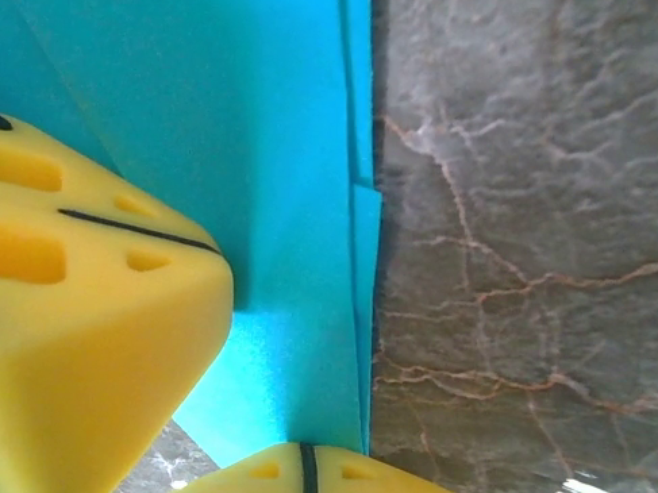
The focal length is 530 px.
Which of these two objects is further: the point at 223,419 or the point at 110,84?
the point at 223,419

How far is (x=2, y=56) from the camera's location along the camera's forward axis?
0.237 feet

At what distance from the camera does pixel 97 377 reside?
51mm

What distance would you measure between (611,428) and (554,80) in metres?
0.042

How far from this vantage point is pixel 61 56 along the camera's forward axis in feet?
0.224

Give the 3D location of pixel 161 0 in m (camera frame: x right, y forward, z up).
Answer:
(-0.019, 0.059, 0.027)

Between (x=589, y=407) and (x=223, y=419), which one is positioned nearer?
(x=589, y=407)

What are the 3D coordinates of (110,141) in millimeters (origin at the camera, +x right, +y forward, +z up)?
(-30, 71, 14)

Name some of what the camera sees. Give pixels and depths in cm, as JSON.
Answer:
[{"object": "paper", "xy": [273, 126], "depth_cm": 6.0}]

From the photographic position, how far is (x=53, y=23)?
67mm

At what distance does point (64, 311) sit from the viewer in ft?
0.156

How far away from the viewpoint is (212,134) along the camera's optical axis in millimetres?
64

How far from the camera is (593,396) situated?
0.062 meters

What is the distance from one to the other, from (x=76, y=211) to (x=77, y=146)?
0.055 feet

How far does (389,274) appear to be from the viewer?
67 millimetres
